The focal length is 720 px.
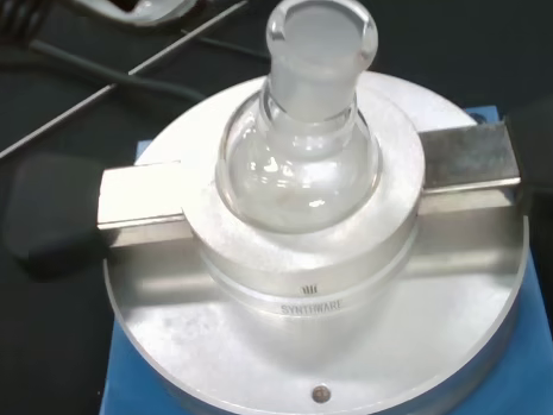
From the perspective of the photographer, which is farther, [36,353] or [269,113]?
[36,353]

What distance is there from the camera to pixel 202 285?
23.8 cm

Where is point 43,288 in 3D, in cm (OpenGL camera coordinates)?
(-11.6, -4.0, -35.9)

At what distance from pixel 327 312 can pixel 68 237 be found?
0.277 ft

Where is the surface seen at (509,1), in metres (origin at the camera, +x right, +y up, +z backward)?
(0.137, 0.121, -0.438)

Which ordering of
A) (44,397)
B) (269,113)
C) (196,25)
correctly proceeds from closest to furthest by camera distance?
(269,113)
(44,397)
(196,25)

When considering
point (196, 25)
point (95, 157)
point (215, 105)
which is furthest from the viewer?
point (196, 25)

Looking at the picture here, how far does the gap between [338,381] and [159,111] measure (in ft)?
0.808

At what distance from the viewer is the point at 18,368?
33.6 centimetres

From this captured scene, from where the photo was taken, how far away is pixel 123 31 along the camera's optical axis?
46.2 cm

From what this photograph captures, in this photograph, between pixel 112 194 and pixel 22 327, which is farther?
pixel 22 327

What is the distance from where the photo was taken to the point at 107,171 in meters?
0.242

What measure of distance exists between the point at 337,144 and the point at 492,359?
0.300 ft

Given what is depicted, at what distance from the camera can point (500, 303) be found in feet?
0.734

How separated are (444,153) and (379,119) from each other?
0.075ft

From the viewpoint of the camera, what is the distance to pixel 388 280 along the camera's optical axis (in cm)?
22.8

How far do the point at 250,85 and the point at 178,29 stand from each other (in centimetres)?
20.7

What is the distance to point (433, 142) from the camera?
232 millimetres

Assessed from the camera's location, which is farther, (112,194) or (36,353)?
(36,353)

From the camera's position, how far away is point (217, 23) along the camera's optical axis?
45.7cm

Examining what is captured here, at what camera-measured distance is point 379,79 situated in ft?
0.920

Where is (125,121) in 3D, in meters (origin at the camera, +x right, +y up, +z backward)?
(-0.087, 0.049, -0.418)

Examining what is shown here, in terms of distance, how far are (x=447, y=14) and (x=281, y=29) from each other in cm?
28.1
